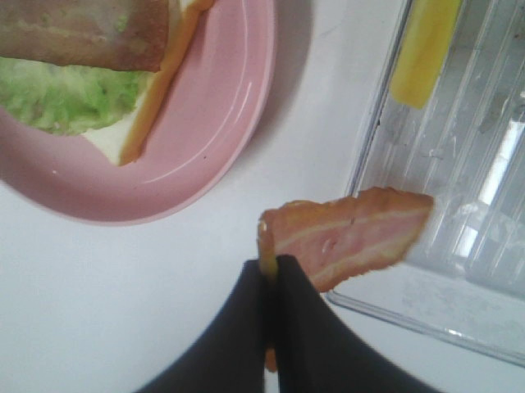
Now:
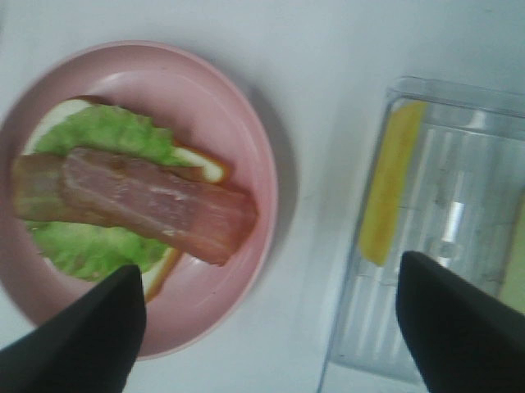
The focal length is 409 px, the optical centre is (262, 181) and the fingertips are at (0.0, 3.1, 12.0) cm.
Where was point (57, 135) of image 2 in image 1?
out of view
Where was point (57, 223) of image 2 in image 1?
[5, 59]
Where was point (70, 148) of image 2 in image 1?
out of view
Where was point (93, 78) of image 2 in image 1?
out of view
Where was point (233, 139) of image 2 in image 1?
out of view
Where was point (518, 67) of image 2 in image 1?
out of view
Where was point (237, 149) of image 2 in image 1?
out of view
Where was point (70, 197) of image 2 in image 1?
[14, 26]
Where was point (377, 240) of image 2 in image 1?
[418, 65]
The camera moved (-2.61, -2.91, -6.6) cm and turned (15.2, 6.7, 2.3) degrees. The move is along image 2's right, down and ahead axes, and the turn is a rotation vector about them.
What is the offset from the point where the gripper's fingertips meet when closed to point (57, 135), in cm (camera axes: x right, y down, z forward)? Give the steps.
Match in image 1: out of view, so can't triangulate
Depth by eye ≈ 27.6 cm
Right of the camera = (x - centre x) · depth / focal length = (57 - 262) · 27.6 / 409 = -13.8 cm
Down from the camera = (y - centre y) · depth / focal length = (135 - 181) · 27.6 / 409 = -3.1 cm
Offset = (right, down, depth) - fingertips = (-13.8, -3.1, 27.6) - (0.0, 3.1, 12.0) = (-13.8, -6.2, 15.6) cm
Between the fingers? no
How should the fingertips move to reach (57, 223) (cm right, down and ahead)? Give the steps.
Match in image 1: (5, 59)
Lens distortion: small
With the camera's turn undone = (5, 59) rotated by (-15.2, -6.7, -2.3) degrees = (-58, 177)
Disparity in x = -58 - 57 = -115 px
Pixels from centre = -58 - 262 = -320 px
Depth = (focal length · move right - pixels from centre · move ahead) / disparity = (409 · (-2.61) - (-320) · (-6.6)) / (-115) = (-1067.49 - 2112) / (-115) = -3179.49 / (-115) = 27.6 cm
Right of the camera ≈ -13.7 cm
Down from the camera ≈ 2.8 cm
Offset = (right, down, depth) - fingertips = (-13.7, 2.8, 27.6) - (0.0, 3.1, 12.0) = (-13.7, -0.3, 15.6) cm
Between the fingers? no
